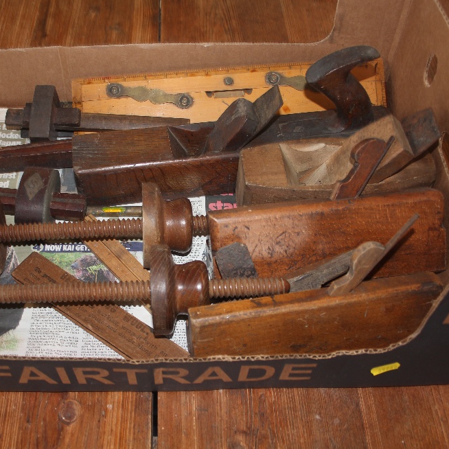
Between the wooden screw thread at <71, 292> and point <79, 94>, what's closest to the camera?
The wooden screw thread at <71, 292> is closer.
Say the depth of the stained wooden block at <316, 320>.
I'd say 750 millimetres.
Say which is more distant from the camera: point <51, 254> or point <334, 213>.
Point <51, 254> is farther.
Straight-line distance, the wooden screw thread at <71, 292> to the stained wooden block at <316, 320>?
224 millimetres or so.
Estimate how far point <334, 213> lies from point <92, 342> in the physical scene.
I'd say 278 millimetres.
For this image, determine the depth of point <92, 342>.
I'd say 867 millimetres.
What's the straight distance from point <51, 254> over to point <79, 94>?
Best guess: 192 millimetres.
